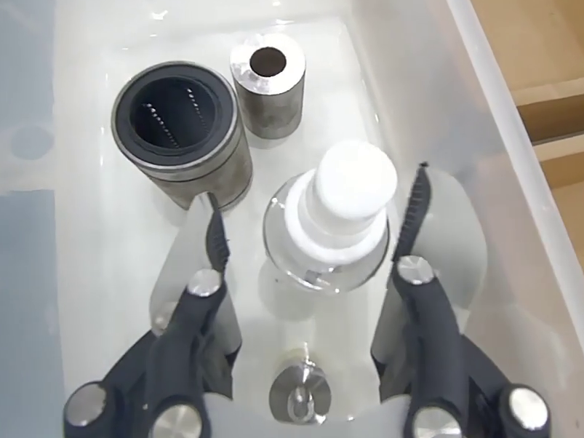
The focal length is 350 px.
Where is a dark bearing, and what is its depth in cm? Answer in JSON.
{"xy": [180, 128], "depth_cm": 17.0}
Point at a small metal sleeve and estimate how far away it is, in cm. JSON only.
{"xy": [270, 86], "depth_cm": 17.1}
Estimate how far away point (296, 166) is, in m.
0.213
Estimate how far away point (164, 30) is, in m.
0.232
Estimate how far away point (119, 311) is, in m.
0.181
